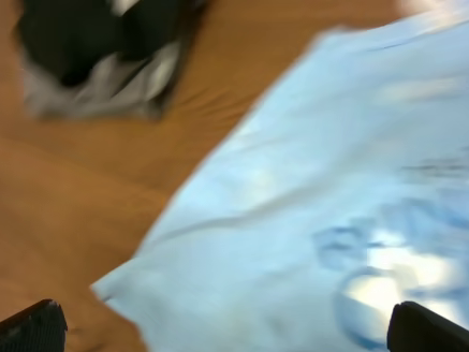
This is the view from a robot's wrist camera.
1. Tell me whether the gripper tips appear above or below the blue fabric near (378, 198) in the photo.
below
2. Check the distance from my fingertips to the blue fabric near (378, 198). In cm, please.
21.5 cm
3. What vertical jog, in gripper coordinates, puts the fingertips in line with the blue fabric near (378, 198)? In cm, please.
4.6 cm down
